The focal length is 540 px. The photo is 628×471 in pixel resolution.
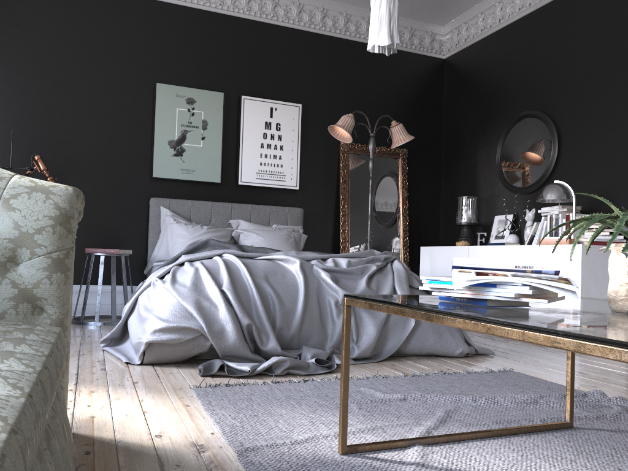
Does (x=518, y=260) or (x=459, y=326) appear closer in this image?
(x=459, y=326)

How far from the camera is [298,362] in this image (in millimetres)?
3202

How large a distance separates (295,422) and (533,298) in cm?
120

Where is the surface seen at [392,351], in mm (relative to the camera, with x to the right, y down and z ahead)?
(545, 730, 3790)

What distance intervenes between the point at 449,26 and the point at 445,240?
2871 millimetres

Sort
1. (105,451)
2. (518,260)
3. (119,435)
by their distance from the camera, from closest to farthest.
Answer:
(518,260) < (105,451) < (119,435)

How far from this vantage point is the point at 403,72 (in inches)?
288

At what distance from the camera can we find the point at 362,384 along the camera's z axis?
300 centimetres

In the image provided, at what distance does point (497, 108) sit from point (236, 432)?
561 cm

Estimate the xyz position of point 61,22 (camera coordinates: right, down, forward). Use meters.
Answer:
(-2.65, -2.35, 5.72)

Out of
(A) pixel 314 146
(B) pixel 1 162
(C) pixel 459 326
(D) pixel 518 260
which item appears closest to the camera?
(C) pixel 459 326

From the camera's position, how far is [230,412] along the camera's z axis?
7.77 feet

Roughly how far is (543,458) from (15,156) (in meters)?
5.55

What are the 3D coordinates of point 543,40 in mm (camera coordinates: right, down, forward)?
(2484, -2236, 5896)

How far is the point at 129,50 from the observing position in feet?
19.6

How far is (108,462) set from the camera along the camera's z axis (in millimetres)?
1775

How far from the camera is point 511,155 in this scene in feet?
20.4

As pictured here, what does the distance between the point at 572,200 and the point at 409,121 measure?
114 inches

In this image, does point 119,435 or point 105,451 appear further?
point 119,435

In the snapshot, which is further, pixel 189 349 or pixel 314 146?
pixel 314 146

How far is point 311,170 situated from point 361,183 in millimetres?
685

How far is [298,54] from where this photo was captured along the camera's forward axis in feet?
22.1

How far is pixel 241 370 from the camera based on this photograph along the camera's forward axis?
3.14m
